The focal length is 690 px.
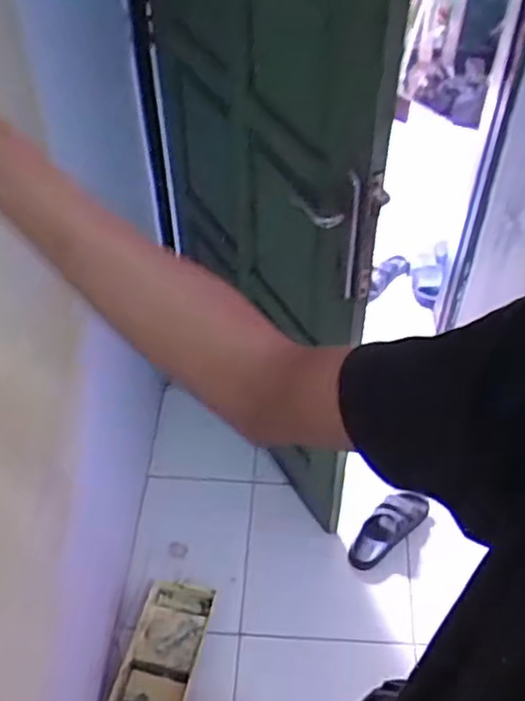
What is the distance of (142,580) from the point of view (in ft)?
5.566

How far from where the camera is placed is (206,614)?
1611mm

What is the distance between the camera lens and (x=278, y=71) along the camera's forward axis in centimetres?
117.6

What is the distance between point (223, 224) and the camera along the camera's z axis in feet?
5.569

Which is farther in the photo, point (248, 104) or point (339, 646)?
point (339, 646)

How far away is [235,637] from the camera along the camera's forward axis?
62.98 inches

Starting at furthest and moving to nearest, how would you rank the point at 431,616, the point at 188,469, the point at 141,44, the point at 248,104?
1. the point at 188,469
2. the point at 431,616
3. the point at 141,44
4. the point at 248,104

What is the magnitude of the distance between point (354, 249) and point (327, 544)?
940 mm

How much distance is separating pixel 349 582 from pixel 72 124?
1281 millimetres

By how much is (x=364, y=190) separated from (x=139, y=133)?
893mm

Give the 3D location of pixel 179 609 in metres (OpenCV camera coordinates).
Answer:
(-0.191, 0.594, 1.607)

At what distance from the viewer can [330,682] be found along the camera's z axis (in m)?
1.565

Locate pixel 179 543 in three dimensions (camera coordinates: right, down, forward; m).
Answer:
(-0.208, 0.482, 1.747)

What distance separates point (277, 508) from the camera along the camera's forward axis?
1.808 meters

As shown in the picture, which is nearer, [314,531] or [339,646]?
[339,646]

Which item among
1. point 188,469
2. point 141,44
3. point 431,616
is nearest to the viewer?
point 141,44

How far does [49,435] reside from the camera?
3.174 feet

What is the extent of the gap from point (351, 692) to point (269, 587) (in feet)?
0.970

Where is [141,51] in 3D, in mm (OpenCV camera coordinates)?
(-266, -658, 1525)

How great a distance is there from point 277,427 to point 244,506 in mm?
1387

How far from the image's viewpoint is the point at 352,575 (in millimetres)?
1714

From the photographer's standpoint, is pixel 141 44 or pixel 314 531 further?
pixel 314 531

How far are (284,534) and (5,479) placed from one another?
0.961 metres
